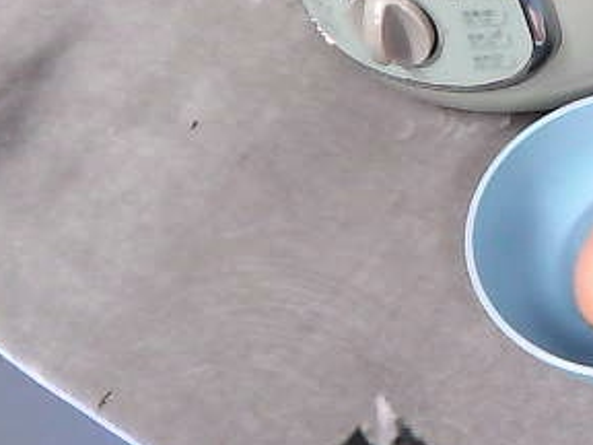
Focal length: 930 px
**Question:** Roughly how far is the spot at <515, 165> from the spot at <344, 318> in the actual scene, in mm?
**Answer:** about 107 millimeters

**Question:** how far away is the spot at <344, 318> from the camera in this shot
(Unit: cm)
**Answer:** about 41.6 centimeters

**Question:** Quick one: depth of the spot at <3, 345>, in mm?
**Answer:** about 484 millimeters

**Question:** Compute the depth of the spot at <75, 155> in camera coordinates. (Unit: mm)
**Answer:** about 537 millimeters

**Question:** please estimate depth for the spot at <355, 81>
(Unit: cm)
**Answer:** about 48.7 centimeters

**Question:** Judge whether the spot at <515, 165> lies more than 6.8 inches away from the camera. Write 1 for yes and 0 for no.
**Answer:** 1

